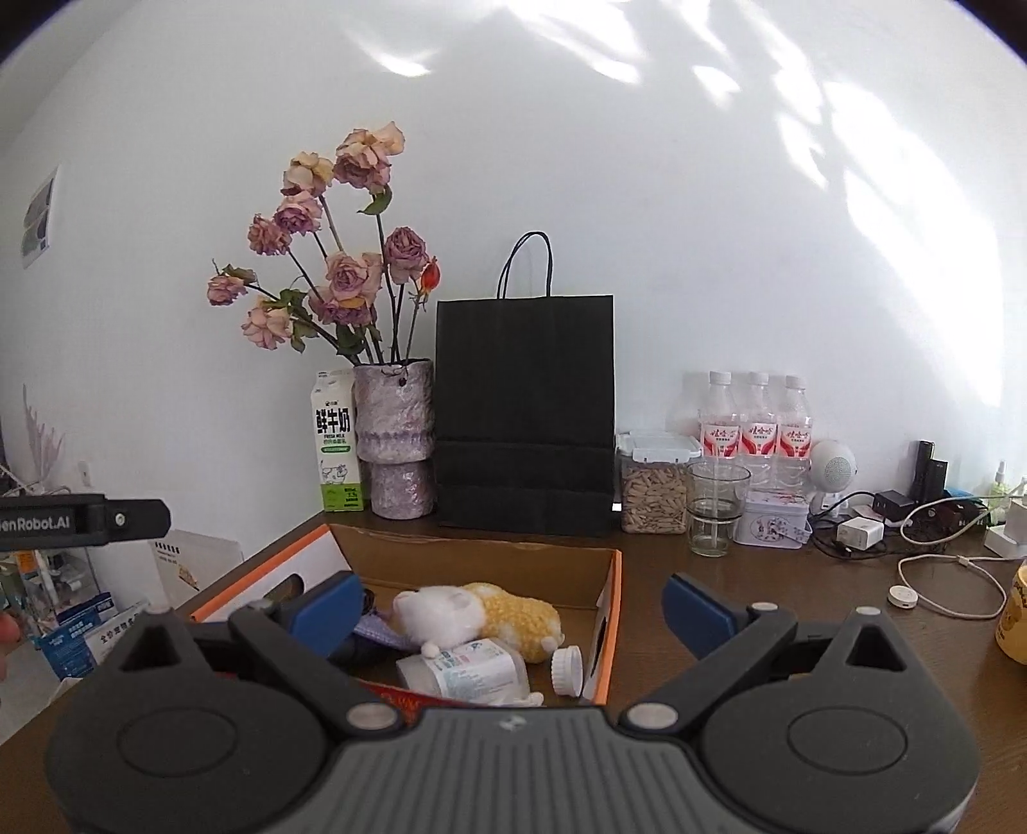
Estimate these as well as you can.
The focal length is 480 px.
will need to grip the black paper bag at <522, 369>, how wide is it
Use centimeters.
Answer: 24.8 centimeters.
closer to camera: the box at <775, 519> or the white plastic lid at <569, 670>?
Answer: The white plastic lid.
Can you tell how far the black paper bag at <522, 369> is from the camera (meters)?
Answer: 0.638 meters.
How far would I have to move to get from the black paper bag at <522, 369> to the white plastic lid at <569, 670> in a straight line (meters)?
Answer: 0.416 meters.
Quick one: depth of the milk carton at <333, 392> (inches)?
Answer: 28.4 inches.
